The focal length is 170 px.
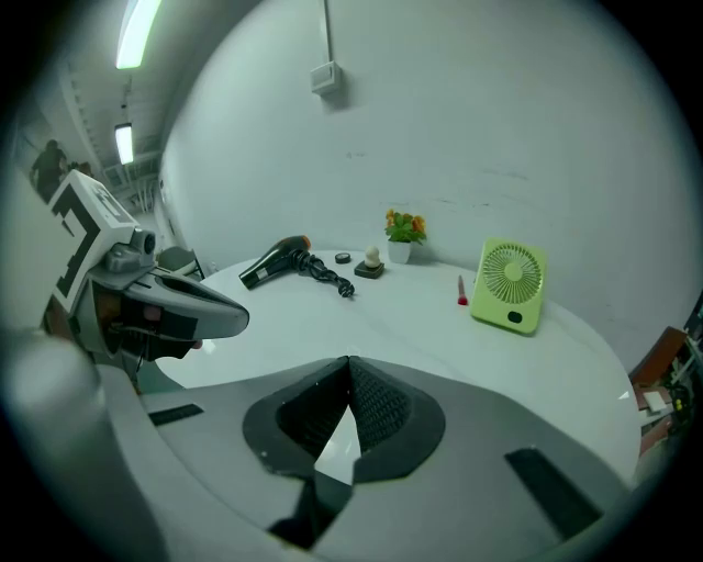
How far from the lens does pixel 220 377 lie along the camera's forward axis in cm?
21.8

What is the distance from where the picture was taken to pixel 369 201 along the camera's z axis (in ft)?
1.62

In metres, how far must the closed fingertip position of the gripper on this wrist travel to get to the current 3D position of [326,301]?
0.27

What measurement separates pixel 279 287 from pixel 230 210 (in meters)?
0.90

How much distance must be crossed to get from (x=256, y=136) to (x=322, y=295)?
2.586 feet

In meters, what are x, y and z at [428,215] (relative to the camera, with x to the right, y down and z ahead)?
(0.217, -0.171, 0.425)

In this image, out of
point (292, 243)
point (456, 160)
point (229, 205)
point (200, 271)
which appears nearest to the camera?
point (456, 160)

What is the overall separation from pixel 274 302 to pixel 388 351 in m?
0.29

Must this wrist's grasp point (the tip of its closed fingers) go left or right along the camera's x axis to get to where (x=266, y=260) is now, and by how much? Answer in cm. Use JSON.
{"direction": "left", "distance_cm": 24.0}

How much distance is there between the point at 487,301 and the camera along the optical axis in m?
0.25

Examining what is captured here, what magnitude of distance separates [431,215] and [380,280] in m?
0.23

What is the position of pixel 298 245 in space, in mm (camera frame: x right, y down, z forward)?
(-167, -99, 504)

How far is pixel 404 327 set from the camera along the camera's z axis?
281 mm

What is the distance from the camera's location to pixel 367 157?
1.405ft

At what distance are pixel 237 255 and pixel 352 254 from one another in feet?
3.43

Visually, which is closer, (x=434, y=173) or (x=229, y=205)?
(x=434, y=173)

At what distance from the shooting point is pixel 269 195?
0.69 m

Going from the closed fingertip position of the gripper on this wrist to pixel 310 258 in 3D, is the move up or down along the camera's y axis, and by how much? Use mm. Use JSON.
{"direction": "up", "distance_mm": 104}

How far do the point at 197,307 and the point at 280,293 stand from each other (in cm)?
32.7

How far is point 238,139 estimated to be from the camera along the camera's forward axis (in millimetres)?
611

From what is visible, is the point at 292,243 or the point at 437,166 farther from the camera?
the point at 292,243

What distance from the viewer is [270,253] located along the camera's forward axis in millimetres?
464

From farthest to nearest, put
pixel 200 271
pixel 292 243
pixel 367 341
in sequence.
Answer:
pixel 200 271 → pixel 292 243 → pixel 367 341

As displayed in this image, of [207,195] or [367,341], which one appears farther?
[207,195]

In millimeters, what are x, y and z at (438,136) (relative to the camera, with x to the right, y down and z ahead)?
(220, -354, 315)

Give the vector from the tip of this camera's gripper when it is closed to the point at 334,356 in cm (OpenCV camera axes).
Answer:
(-2.0, 7.4, 14.2)

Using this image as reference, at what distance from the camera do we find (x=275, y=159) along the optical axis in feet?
1.89
